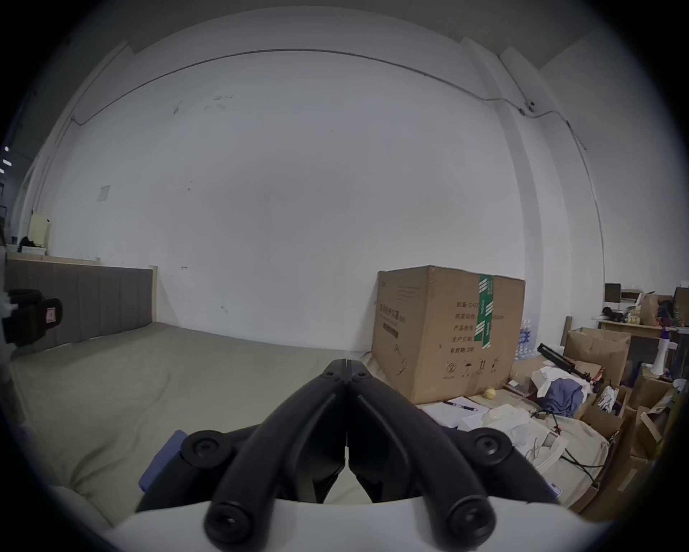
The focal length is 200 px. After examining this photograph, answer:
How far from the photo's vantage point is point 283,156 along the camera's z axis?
3.813 ft

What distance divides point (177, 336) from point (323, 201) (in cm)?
118.8

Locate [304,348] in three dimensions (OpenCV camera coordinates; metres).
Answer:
(-0.231, 0.418, 1.134)

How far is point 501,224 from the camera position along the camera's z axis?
1370 millimetres

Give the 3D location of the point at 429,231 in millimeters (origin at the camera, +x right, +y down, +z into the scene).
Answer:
(570, -297, 1267)

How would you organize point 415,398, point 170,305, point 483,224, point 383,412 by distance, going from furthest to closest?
point 483,224
point 170,305
point 415,398
point 383,412

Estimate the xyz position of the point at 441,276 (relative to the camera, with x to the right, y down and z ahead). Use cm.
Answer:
(32.1, 0.0, 62.4)

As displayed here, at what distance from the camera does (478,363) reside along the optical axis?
634mm

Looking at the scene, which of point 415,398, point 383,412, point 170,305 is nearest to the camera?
point 383,412

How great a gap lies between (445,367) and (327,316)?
731 mm

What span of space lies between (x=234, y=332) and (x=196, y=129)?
1613 mm

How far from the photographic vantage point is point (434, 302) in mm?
619

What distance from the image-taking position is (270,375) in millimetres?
724

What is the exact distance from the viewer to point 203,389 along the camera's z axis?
1.642 ft

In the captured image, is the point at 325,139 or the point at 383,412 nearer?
the point at 383,412

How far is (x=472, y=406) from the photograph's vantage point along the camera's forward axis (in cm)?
53.3

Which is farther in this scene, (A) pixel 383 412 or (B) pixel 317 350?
(B) pixel 317 350

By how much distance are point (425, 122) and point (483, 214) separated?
902mm

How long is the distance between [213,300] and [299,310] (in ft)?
1.842

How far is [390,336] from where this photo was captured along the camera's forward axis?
90.7 centimetres

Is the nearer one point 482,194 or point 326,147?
point 326,147

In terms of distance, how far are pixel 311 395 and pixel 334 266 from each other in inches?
44.32

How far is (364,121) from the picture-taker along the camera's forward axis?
4.036 feet
